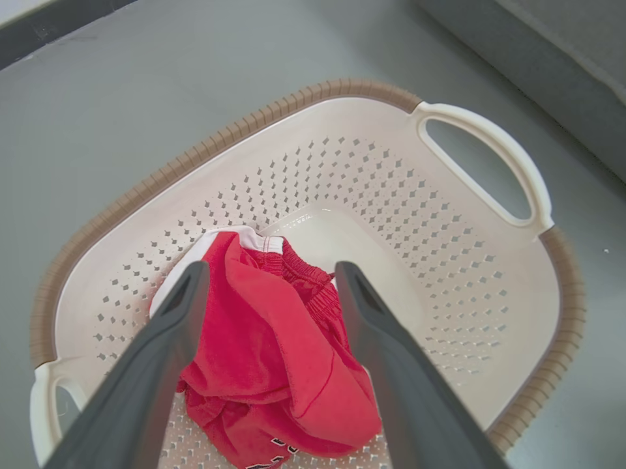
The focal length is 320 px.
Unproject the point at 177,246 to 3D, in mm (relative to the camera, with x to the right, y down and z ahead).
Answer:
(-126, 11, 282)

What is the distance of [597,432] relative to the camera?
318 millimetres

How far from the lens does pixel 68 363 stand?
7.09 inches

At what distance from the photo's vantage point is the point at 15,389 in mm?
288

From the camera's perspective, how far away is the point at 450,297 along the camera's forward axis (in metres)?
0.286

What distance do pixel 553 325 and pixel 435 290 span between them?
0.112 meters

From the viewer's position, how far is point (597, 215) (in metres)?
0.406

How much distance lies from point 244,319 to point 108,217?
12.1 centimetres

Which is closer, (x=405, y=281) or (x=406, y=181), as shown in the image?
(x=406, y=181)

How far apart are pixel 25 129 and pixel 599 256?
746 mm

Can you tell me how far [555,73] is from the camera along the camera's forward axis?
0.356m

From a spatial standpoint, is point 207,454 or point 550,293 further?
point 207,454

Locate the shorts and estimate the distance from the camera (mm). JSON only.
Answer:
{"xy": [266, 345], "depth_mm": 220}

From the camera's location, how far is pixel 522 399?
0.571 ft

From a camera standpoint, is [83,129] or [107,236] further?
[83,129]

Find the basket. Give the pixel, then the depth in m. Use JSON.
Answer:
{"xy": [280, 108], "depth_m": 0.244}

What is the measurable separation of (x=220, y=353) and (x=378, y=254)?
0.199m

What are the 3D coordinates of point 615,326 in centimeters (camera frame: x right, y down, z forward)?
(33.7, 10.3, 36.2)

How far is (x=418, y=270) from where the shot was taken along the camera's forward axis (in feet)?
1.041
